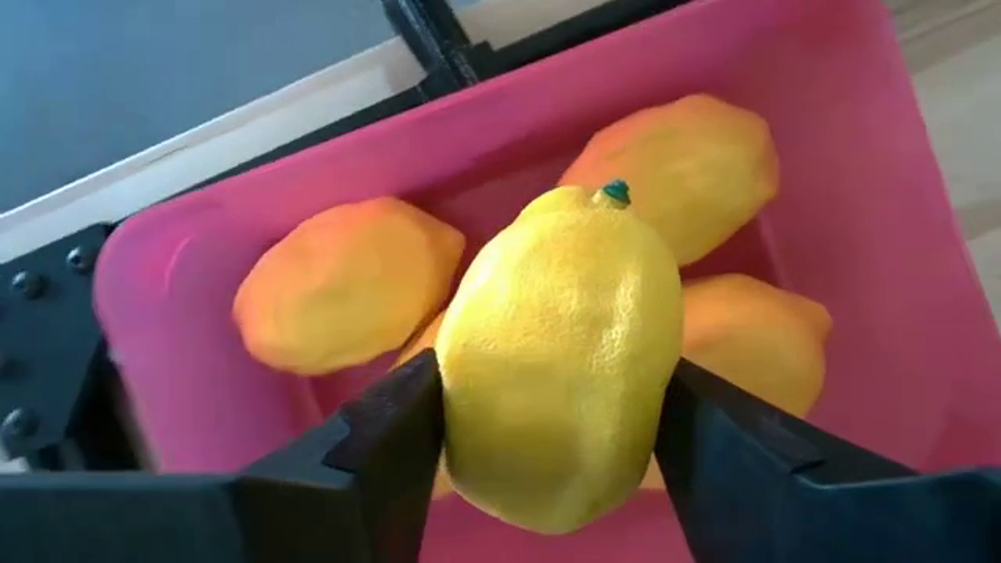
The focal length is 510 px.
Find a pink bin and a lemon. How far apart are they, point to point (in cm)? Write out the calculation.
Pink bin: pixel (853, 241), depth ≈ 13.5 cm
Lemon: pixel (557, 344), depth ≈ 8.3 cm
Gap across the image ≈ 8.8 cm
Depth gap = 13.5 - 8.3 = 5.2 cm
Straight-line distance = √(gap across the image² + depth gap²) = √(8.8² + 5.2²) = 10.2 cm
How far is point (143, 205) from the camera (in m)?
0.18
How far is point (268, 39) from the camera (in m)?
0.18
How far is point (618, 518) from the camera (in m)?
0.17
